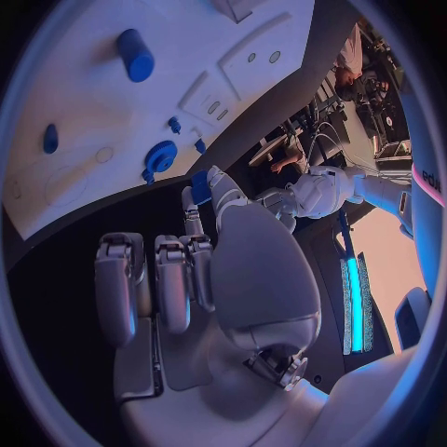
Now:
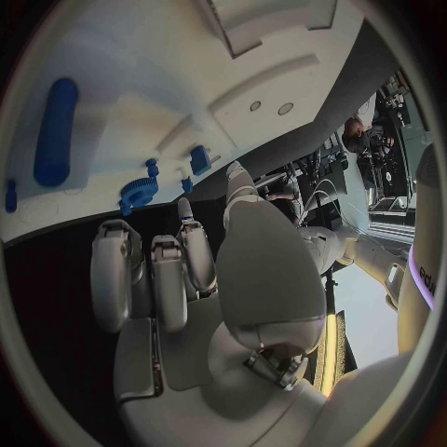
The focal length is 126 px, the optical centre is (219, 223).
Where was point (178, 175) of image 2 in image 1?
[193, 136]
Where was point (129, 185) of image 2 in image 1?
[152, 150]
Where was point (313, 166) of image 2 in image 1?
[312, 119]
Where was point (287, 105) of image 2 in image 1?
[275, 53]
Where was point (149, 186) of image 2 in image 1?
[169, 149]
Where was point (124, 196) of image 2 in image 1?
[148, 163]
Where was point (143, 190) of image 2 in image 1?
[165, 152]
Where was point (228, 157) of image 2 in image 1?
[233, 112]
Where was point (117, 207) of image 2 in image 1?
[141, 179]
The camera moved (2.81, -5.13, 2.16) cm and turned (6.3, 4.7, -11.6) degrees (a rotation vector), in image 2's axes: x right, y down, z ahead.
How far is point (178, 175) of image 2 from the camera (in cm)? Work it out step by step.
Match in image 1: (193, 136)
Lens distortion: too large to triangulate
Depth: about 21.0 cm
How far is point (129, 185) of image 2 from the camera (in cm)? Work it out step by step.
Match in image 1: (152, 150)
Lens distortion: too large to triangulate
Depth: about 14.7 cm
